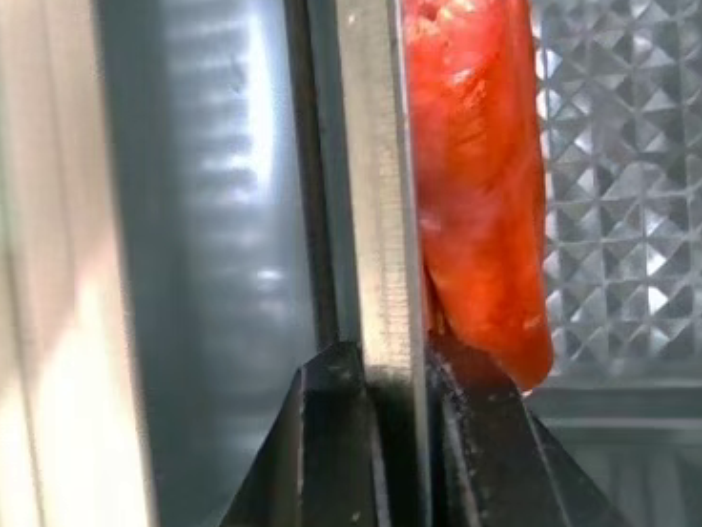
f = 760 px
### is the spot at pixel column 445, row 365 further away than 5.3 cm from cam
Yes

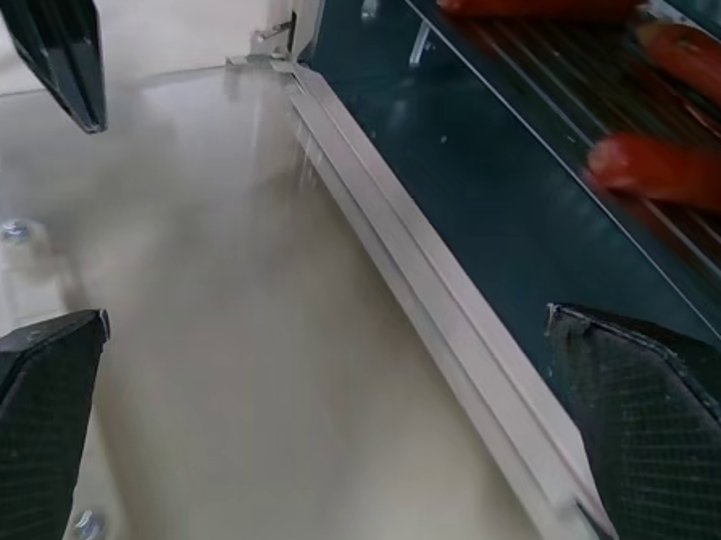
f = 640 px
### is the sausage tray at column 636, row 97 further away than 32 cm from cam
No

